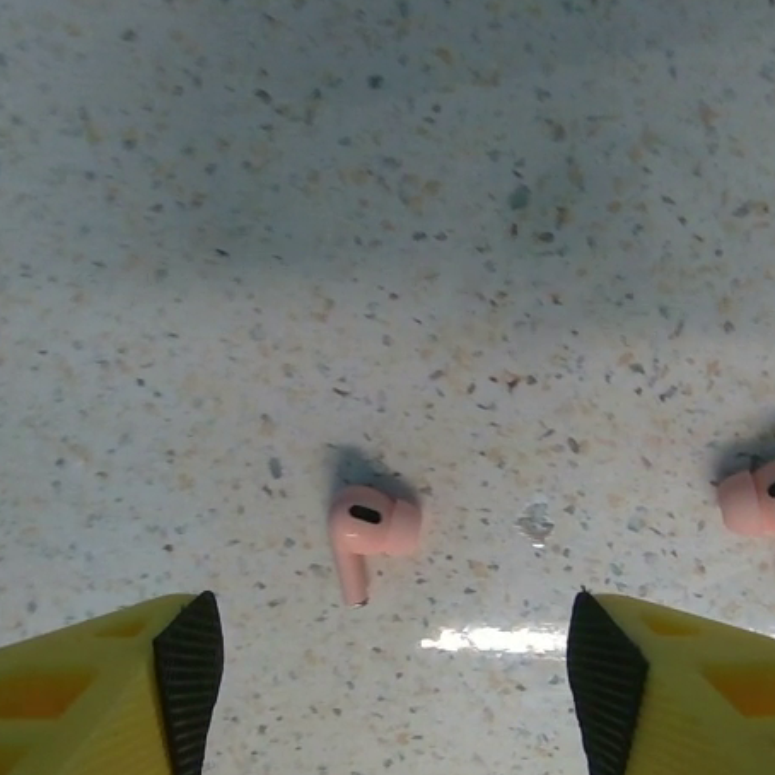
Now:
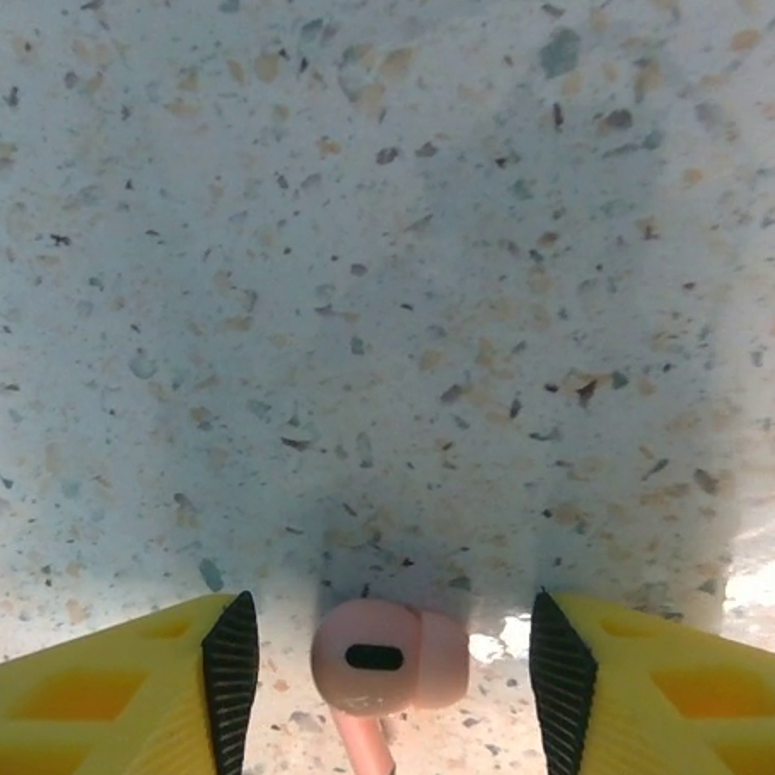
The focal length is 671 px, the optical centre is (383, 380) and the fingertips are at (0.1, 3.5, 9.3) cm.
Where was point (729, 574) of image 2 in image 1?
[583, 504]
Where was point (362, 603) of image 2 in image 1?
[365, 489]
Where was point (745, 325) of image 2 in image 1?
[602, 358]
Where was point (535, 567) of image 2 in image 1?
[471, 485]
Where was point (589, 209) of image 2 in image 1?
[525, 282]
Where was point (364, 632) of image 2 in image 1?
[360, 501]
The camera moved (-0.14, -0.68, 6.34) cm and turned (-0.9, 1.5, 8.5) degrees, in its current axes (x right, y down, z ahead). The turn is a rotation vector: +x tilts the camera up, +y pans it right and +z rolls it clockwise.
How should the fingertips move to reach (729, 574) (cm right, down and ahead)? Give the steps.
In image 1: (583, 504)
Lens distortion: small
Without the rotation = (583, 504) rotated by (0.9, -1.5, -8.5) degrees = (579, 463)
Shift in x = 579 - 729 = -150 px
Pixels from centre = 579 - 383 = 196 px
Depth = (focal length * move right - pixels from centre * move ahead) / shift = (671 * (-0.14) - 196 * 6.34) / (-150) = (-93.94 - 1242.64) / (-150) = -1336.58 / (-150) = 8.9 cm
Right of the camera = (x - centre x) * depth / focal length = (729 - 383) * 8.9 / 671 = 4.6 cm
Down from the camera = (y - centre y) * depth / focal length = (574 - 380) * 8.9 / 671 = 2.6 cm
From the fingertips = (right, down, depth) - fingertips = (4.6, 2.6, 8.9) - (0.1, 3.5, 9.3) = (4.5, -0.9, -0.4) cm
Would closing now pinch that exact spot? maybe
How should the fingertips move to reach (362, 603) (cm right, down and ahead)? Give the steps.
In image 1: (365, 489)
Lens distortion: small
Without the rotation = (365, 489) rotated by (0.9, -1.5, -8.5) degrees = (363, 481)
Shift in y = 481 - 603 = -122 px
Pixels from centre = 481 - 380 = 101 px
Depth = (focal length * move down - pixels from centre * move ahead) / shift = (671 * (-0.68) - 101 * 6.34) / (-122) = (-456.28 - 640.34) / (-122) = -1096.62 / (-122) = 9.0 cm
Right of the camera = (x - centre x) * depth / focal length = (362 - 383) * 9.0 / 671 = -0.3 cm
Down from the camera = (y - centre y) * depth / focal length = (603 - 380) * 9.0 / 671 = 3.0 cm
From the fingertips = (right, down, depth) - fingertips = (-0.3, 3.0, 9.0) - (0.1, 3.5, 9.3) = (-0.4, -0.5, -0.3) cm
Would closing now pinch that exact spot? yes
